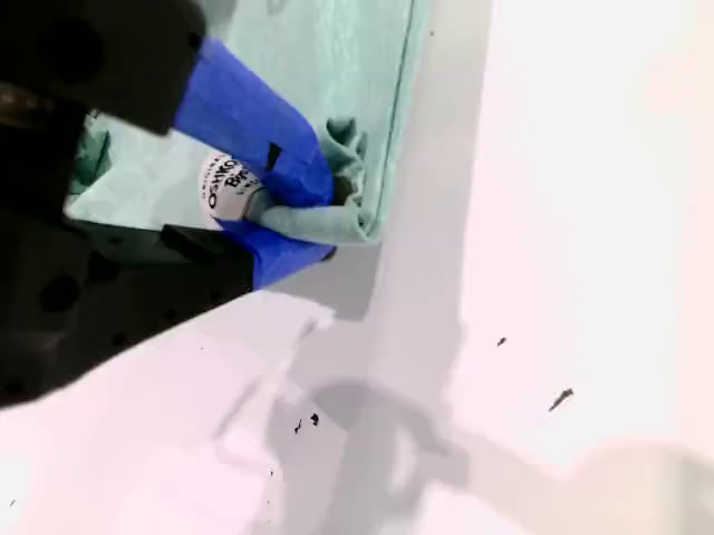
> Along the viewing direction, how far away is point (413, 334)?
Approximately 115 millimetres
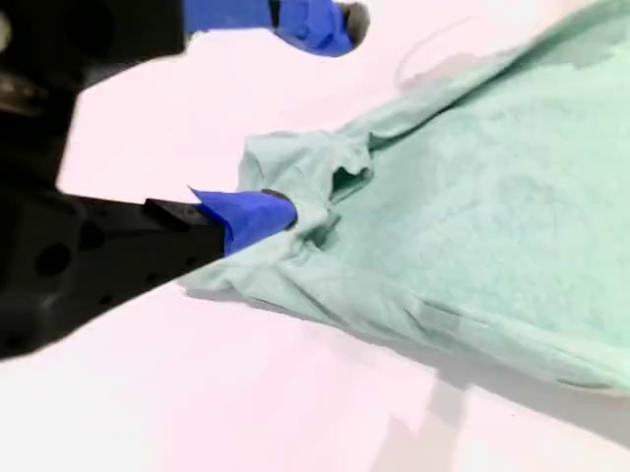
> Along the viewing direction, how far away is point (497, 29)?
Approximately 192 millimetres
